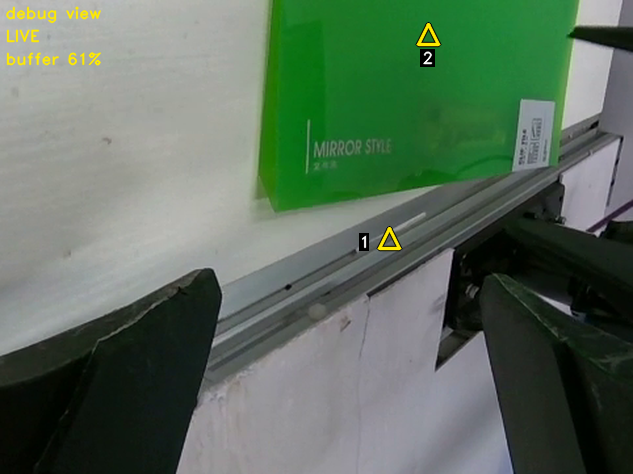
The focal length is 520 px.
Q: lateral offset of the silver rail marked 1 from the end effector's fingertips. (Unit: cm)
It comes to 1.9 centimetres to the right.
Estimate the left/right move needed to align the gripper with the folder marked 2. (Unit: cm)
Best guess: 3.7 centimetres to the right.
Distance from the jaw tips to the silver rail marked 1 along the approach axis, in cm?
That'd be 11.2 centimetres.
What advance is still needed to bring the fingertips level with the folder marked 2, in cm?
16.7 centimetres in the pointing direction.
